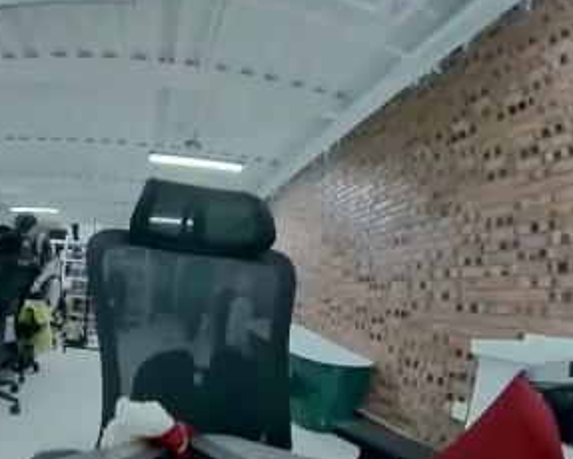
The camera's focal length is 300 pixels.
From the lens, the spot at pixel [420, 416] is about 1636mm away.
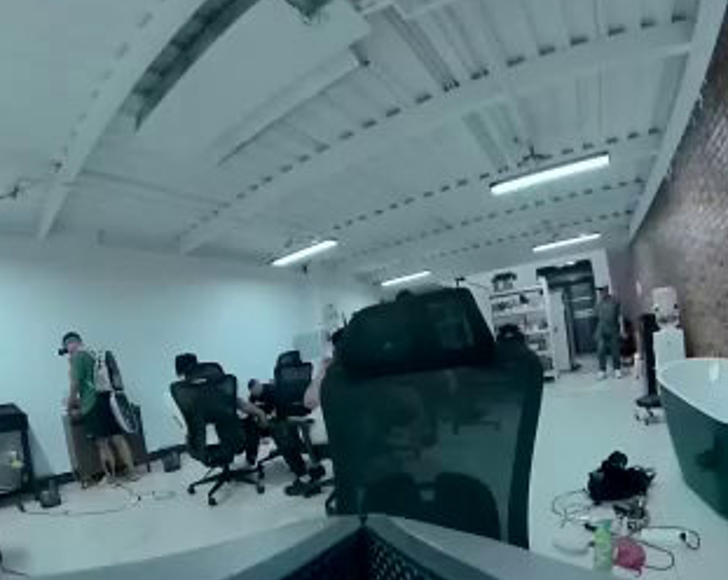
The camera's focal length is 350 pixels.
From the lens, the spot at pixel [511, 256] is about 4530mm away.
